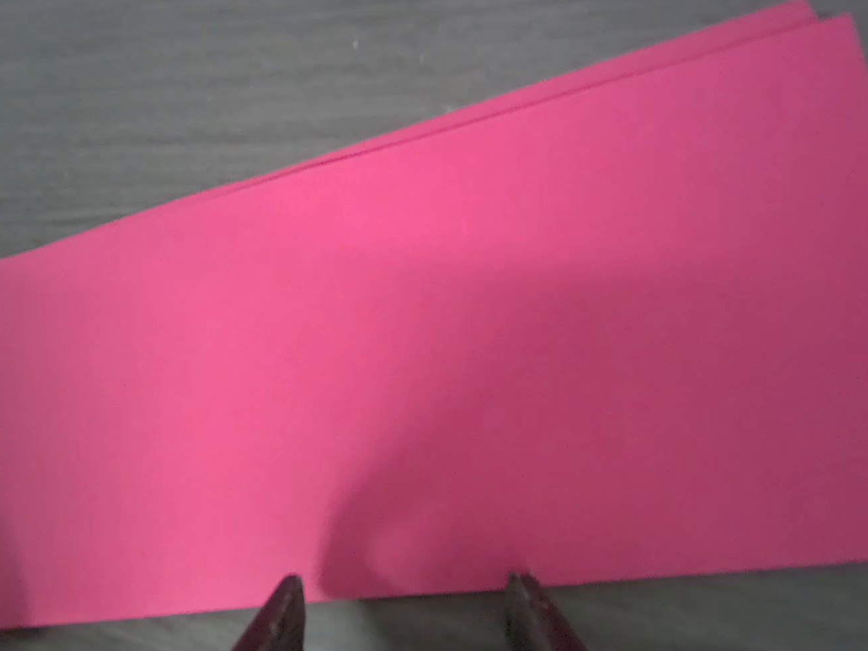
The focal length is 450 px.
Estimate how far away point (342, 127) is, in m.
0.12
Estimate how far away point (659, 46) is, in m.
0.10
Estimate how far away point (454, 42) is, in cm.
11.8
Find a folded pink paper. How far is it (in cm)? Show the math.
Position in the image: (425, 355)
Edges: (386, 135), (423, 594)
Apparent size = sqrt((423 - 386)^2 + (594 - 135)^2) = 460 px
Real size ≈ 10.3 cm
Depth = focal length * real size / apparent size = 450 * 10.3 / 460 = 10.1 cm
